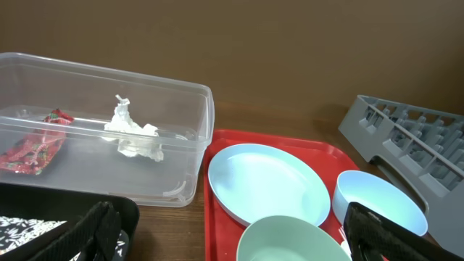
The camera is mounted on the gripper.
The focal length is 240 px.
### The gripper tips — how far from the pale green bowl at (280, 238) in millimetres? Answer in JSON.
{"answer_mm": 202}

